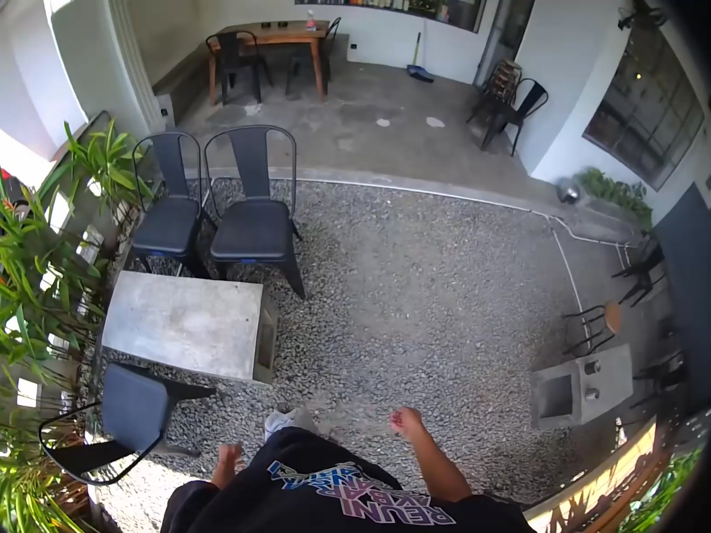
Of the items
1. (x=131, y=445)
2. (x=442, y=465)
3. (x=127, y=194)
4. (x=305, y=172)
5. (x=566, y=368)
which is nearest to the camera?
(x=442, y=465)

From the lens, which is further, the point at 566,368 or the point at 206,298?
the point at 566,368

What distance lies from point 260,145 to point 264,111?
4.179 ft

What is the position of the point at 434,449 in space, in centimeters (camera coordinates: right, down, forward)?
(18.3, 40.1, 48.5)

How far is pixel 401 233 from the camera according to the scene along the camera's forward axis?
1.799 metres

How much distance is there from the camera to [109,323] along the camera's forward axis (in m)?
0.837

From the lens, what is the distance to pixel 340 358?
1.420 meters

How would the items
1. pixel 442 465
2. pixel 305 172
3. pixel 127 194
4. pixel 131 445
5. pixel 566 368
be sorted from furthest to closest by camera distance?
pixel 305 172 > pixel 127 194 > pixel 566 368 > pixel 131 445 > pixel 442 465

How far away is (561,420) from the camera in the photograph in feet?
4.510

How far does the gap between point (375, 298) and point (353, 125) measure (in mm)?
1377

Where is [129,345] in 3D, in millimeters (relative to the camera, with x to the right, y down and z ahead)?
(-982, 362, 866)

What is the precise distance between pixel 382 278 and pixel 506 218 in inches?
48.18

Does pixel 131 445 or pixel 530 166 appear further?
pixel 530 166

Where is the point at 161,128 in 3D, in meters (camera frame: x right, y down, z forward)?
(-1.679, -1.229, 1.731)

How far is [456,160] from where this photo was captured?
1.953 m

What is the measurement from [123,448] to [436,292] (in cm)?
189.7

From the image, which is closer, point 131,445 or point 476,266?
point 131,445

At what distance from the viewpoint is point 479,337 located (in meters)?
1.533

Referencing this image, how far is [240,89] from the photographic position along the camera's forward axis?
2.024 meters

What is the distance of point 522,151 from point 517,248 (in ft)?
3.023

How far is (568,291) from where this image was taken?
1822 mm

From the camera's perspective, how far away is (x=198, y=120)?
6.383ft

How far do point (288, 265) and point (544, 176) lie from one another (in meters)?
2.284
